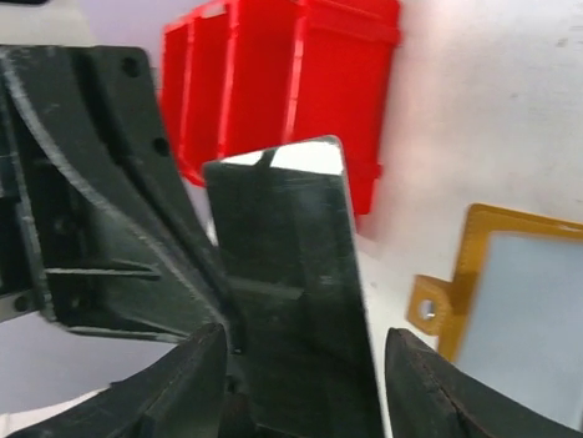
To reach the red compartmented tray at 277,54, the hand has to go left.
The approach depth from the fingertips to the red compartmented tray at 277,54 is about 334 millimeters.
